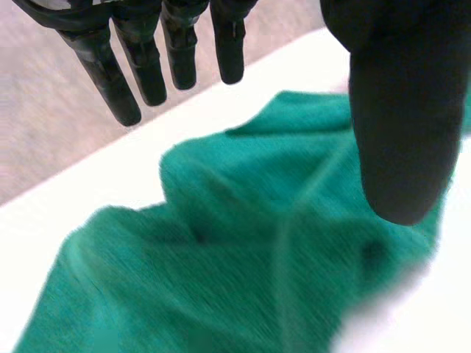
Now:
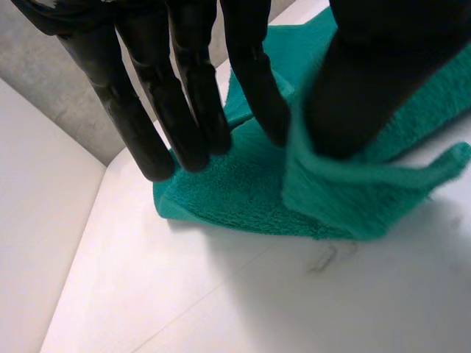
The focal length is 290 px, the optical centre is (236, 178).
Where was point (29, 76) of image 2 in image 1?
out of view
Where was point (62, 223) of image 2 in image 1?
out of view
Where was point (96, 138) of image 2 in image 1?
out of view
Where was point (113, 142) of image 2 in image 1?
out of view
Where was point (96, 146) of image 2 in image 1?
out of view
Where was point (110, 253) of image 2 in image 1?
out of view
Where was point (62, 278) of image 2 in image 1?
out of view
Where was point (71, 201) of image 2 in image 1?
out of view
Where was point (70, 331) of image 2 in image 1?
out of view
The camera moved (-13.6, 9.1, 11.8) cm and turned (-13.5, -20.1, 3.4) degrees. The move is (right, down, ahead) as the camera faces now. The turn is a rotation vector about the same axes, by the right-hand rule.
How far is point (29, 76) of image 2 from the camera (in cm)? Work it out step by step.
In image 1: out of view, so can't triangulate
Depth ≈ 55.8 cm
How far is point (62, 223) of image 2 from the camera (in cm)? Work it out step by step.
In image 1: out of view, so can't triangulate
Depth ≈ 43.5 cm
